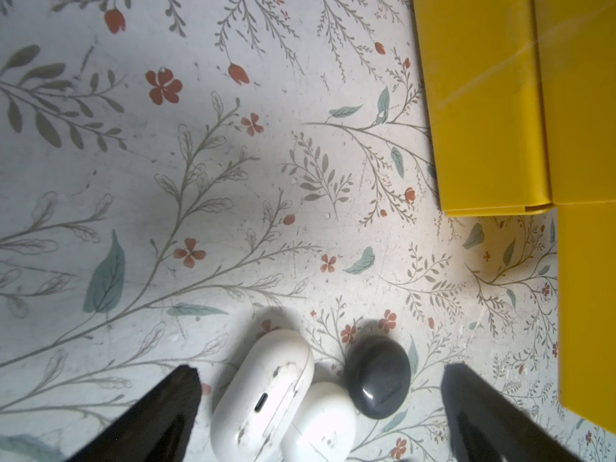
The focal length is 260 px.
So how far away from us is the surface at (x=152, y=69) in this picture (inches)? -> Roughly 5.2 inches from the viewpoint.
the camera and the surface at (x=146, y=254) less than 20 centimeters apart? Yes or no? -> Yes
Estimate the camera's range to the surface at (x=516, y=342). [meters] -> About 0.267 meters from the camera.
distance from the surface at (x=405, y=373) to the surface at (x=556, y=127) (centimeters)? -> Around 16.4 centimeters, point to point.
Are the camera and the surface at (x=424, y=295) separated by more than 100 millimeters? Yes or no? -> Yes
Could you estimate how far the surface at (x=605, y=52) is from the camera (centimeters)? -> It's roughly 11.3 centimeters from the lens.
